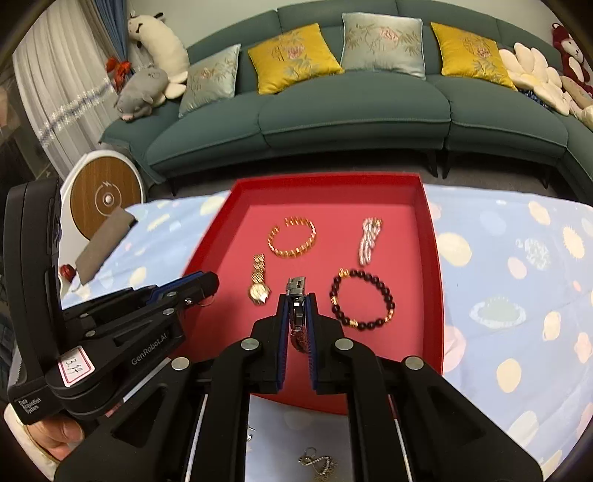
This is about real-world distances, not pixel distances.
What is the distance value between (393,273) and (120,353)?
22.5 cm

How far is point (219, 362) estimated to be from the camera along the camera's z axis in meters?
0.065

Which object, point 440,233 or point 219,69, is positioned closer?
point 440,233

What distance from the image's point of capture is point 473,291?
0.171m

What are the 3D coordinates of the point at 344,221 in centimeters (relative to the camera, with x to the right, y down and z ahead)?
(5.7, -2.3, 27.0)

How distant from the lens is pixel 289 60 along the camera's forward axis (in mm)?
830

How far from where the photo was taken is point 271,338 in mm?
83

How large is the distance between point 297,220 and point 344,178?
78 millimetres

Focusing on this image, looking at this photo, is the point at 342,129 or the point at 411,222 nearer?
the point at 411,222

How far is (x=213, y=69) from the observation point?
3.065ft

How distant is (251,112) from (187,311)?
81.2 cm

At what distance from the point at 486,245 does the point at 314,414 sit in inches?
9.76

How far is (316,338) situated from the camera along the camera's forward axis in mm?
83

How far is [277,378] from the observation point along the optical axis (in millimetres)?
65

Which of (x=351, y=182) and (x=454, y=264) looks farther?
(x=351, y=182)

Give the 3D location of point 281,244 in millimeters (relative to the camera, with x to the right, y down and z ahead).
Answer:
(-18, 4, 271)

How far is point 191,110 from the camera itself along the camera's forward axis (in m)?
1.056
